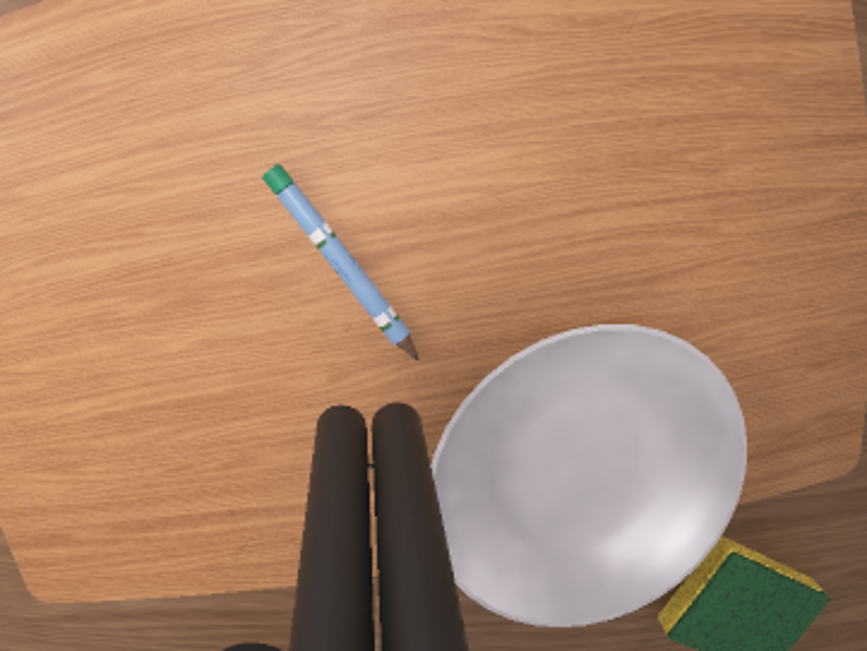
Input: gripper to the sponge at [743, 606] move?? left right up down fwd back
Round it. Tell me briefly.
Output: Roughly 26 cm to the right, 23 cm down and 21 cm forward.
Input: What side-to-side motion aligns the claw with the marker at [339, 258]? Round it. Tell me briefly.
Output: For the marker at [339, 258]: 1 cm to the left.
Input: The bowl at [589, 474] on the left side of the tool? Yes or no?
Output: no
Input: Required end-effector translation to the spot at pixel [848, 464]? Round it. Tell me briefly.
Output: The move is 34 cm to the right, 14 cm down and 24 cm forward.
